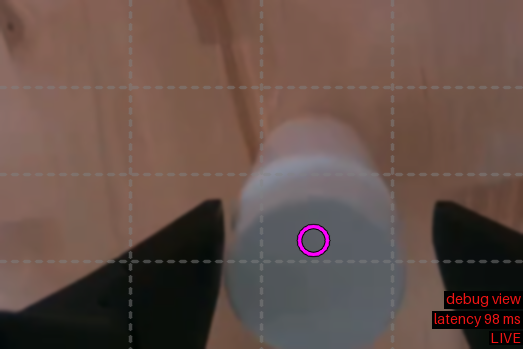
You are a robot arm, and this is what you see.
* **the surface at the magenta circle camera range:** 84 mm
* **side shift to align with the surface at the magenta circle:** 5 mm left
